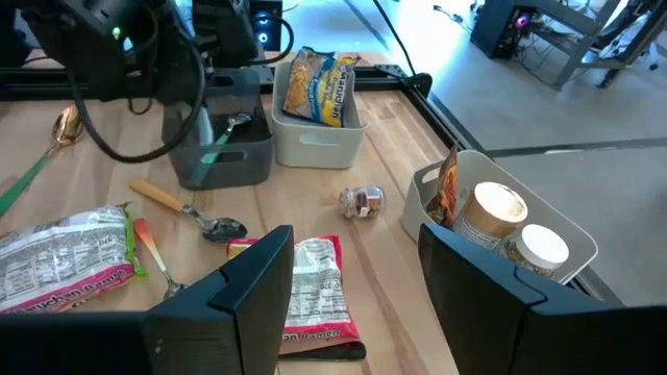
How far away does the pale bin located at (314,141) sit from the point where this was shot? A rough figure will do.
=> Approximately 49 cm.
which of the brown-topped cup and the dark bin located at (245,168) does the camera see from farther away
=> The dark bin, it's more distant.
What's the small jar located at (362,201)'s width? A rough figure will do.
=> The small jar located at (362,201): about 6 cm.
Which is nearest the camera out of the white-lidded jar located at (542,248) and the thin packet?
=> The white-lidded jar, I think.
